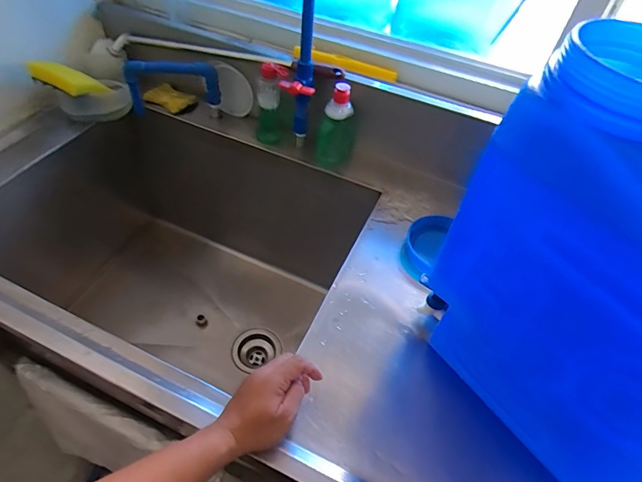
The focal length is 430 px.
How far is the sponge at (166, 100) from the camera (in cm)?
93.0
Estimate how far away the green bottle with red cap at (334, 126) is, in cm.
80.2
